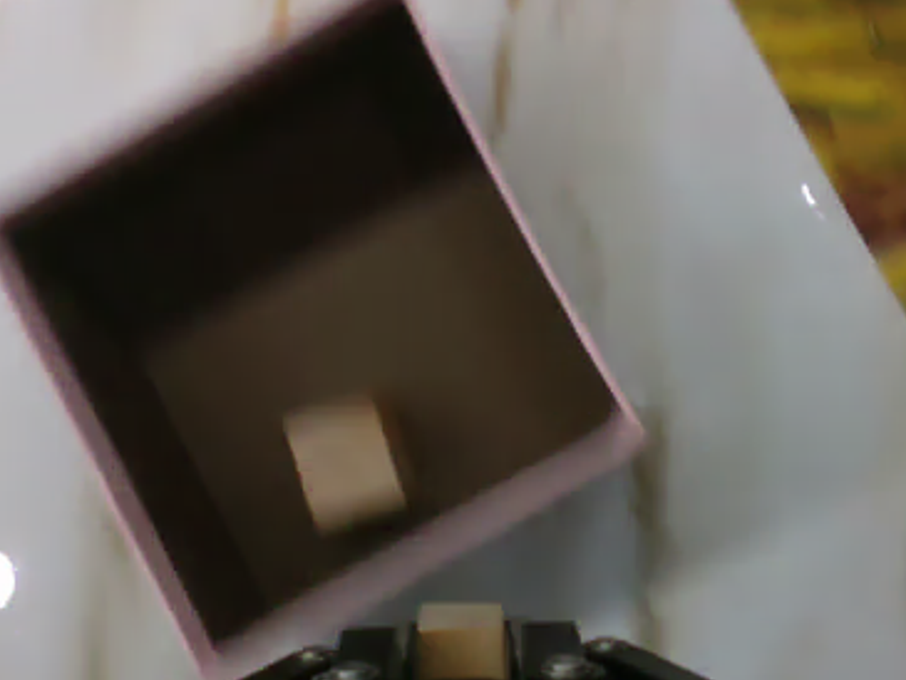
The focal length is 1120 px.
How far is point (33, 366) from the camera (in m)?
0.398
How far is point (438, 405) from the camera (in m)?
0.383
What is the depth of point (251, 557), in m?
0.388
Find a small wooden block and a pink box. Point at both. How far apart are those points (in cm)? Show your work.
Small wooden block: pixel (348, 457), depth ≈ 35.5 cm
Pink box: pixel (281, 264), depth ≈ 38.9 cm
Offset across the image ≈ 6.9 cm
Depth offset = 38.9 − 35.5 = 3.4 cm
Total distance = √(offset across the image² + depth offset²) = √(6.9² + 3.4²) = 7.7 cm
